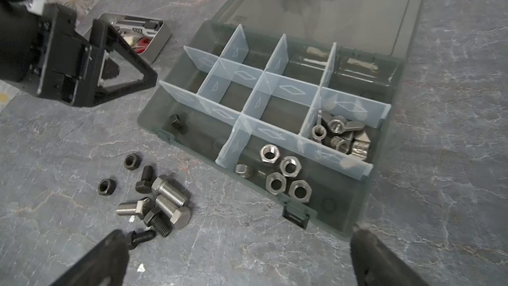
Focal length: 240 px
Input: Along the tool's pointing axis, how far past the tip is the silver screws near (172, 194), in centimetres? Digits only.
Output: 17.0
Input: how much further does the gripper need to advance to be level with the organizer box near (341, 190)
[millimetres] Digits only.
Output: 139
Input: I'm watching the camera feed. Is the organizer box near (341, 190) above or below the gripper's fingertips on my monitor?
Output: above
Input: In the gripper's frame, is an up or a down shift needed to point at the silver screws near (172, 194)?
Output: down
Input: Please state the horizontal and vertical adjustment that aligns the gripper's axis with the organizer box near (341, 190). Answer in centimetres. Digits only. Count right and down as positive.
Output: +11.8, +10.5
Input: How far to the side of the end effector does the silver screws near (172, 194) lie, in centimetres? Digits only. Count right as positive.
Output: -8.4
